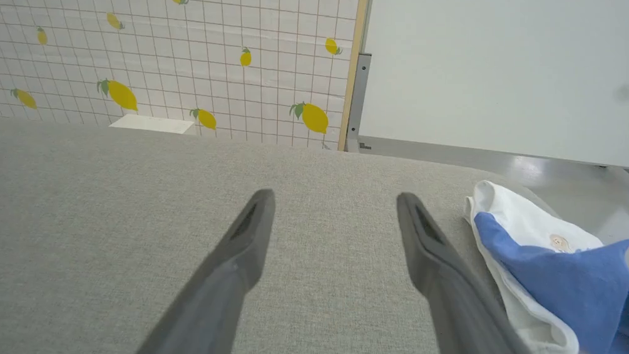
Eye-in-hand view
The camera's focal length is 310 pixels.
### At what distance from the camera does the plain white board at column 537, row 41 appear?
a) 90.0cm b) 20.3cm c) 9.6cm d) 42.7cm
a

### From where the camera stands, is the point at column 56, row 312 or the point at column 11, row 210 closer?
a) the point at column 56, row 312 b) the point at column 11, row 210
a

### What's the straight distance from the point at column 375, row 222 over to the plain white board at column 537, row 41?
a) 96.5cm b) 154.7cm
a

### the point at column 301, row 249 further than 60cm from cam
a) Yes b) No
b

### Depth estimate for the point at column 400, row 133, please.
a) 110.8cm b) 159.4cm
a

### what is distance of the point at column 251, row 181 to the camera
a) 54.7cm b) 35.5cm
b

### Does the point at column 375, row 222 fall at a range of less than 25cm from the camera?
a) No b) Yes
a

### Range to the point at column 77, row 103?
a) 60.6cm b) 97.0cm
b

